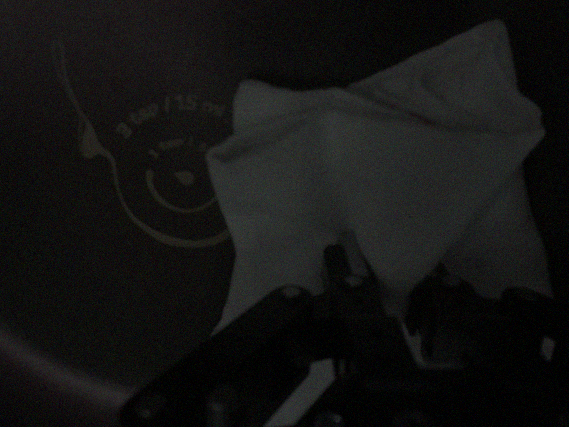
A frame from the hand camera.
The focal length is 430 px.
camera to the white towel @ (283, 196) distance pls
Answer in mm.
Approx. 159 millimetres
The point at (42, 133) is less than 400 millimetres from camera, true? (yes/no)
Yes
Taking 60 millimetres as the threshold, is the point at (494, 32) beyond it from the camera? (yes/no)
Yes
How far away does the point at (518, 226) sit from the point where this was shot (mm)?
Approx. 156 millimetres
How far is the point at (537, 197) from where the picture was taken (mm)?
Approx. 152 millimetres
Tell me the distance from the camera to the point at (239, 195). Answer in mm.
Approx. 160 millimetres
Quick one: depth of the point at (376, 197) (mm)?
Approx. 149 millimetres
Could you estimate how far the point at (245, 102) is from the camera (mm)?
Approx. 154 millimetres
